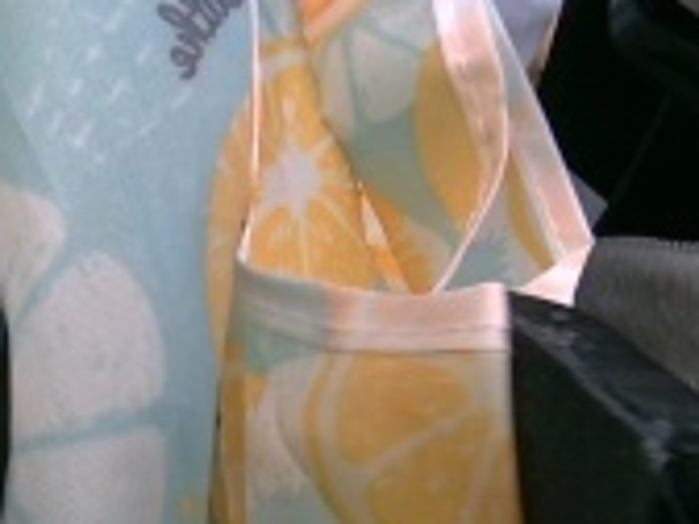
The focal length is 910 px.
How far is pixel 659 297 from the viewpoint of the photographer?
1.252ft

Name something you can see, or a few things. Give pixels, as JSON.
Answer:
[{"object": "fruit-print bag", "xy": [110, 160]}]

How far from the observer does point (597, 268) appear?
403 millimetres

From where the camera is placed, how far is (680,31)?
385 millimetres

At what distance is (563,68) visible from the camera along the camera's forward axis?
0.452 m
